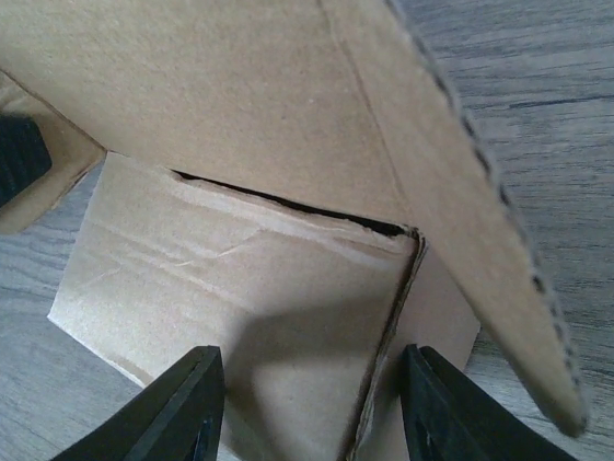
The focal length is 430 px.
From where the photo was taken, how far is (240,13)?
0.055 meters

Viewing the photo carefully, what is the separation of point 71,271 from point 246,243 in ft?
0.221

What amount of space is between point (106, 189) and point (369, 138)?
0.101 metres

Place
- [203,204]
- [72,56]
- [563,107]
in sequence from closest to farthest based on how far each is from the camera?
[72,56] → [203,204] → [563,107]

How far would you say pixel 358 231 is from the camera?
3.54 inches

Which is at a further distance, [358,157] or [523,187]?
[523,187]

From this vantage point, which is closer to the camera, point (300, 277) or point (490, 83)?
point (300, 277)

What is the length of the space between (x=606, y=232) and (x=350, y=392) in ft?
0.421

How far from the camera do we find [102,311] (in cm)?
12.3

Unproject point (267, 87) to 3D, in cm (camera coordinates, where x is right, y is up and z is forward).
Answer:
(-0.6, 2.2, 6.5)

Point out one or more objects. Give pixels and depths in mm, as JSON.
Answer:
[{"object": "cardboard panel", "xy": [253, 285], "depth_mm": 100}]

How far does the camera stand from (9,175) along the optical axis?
0.375ft

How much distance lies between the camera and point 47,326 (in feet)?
0.987

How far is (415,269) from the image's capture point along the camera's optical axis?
0.084 m

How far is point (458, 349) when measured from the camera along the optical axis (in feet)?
0.458

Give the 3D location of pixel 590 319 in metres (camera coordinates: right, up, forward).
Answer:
(0.102, -0.032, 0.153)

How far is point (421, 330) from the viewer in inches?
3.78
